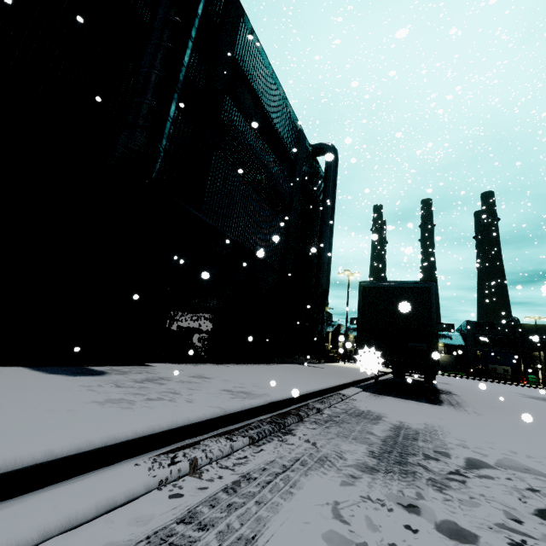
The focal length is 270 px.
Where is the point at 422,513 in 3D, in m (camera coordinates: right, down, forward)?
(1.19, 1.91, 2.17)

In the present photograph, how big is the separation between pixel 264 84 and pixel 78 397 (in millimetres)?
15757

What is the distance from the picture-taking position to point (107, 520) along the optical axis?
5.43 ft

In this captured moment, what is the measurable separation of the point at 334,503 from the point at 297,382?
5.42 m

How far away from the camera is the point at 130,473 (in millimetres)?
2041

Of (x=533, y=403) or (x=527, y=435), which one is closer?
(x=527, y=435)

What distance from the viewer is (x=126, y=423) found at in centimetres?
244

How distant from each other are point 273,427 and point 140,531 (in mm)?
2329

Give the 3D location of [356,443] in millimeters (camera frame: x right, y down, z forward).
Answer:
(1137, 2327, 3732)

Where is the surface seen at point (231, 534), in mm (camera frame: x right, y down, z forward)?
(-253, 1600, 1671)

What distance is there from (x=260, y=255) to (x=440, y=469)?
4017 mm

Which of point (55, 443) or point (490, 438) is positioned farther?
point (490, 438)

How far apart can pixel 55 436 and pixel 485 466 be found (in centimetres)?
471

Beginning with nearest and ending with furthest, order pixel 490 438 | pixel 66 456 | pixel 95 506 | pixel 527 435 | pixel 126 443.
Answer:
1. pixel 95 506
2. pixel 66 456
3. pixel 126 443
4. pixel 490 438
5. pixel 527 435

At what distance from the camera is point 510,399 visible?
46.3 ft

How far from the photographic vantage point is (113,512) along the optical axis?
1.74 meters

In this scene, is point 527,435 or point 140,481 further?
point 527,435

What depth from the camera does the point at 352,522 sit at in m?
1.95

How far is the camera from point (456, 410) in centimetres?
792

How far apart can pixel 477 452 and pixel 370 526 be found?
10.8 ft

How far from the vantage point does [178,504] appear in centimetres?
190

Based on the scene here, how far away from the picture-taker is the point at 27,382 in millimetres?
3643

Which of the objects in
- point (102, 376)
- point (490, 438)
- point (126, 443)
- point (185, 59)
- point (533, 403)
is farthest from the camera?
point (533, 403)
